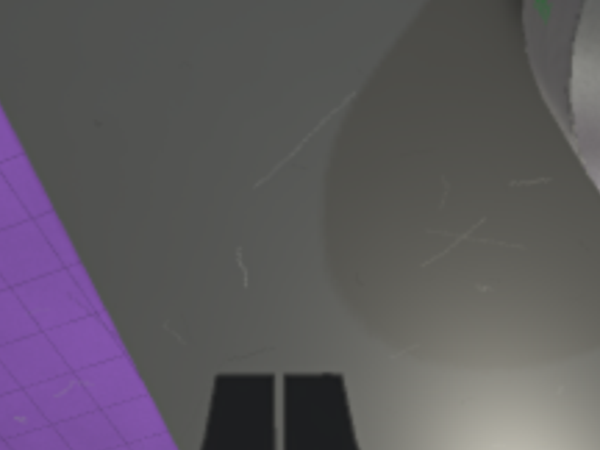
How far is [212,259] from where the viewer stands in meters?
0.18

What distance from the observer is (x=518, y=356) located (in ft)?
0.66

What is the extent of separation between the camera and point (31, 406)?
201 mm

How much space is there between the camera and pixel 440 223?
0.589 ft

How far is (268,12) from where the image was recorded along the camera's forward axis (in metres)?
0.15
